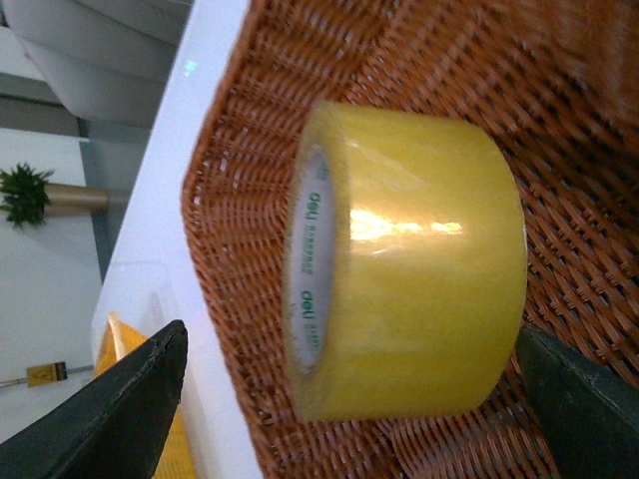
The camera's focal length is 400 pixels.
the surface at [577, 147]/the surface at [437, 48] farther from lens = the surface at [437, 48]
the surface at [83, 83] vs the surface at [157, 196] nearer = the surface at [157, 196]
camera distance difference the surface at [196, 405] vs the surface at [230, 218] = 15.1 centimetres
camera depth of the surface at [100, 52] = 99.6 centimetres
